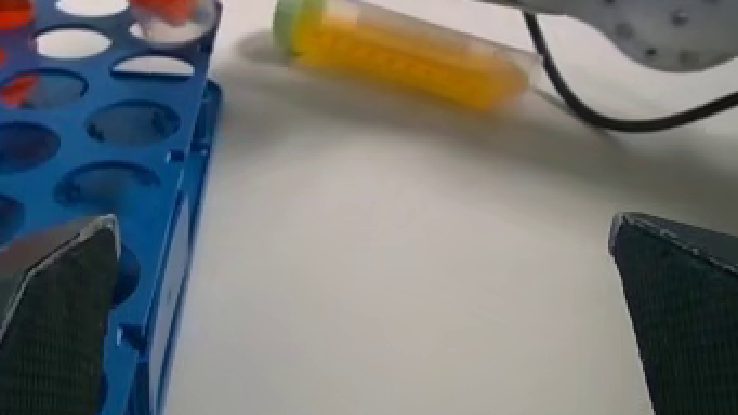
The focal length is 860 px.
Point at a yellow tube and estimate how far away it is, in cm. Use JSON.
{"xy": [403, 48], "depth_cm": 37.1}
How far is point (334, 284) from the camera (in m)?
0.27
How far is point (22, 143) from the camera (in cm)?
26.1
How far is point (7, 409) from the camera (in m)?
0.07
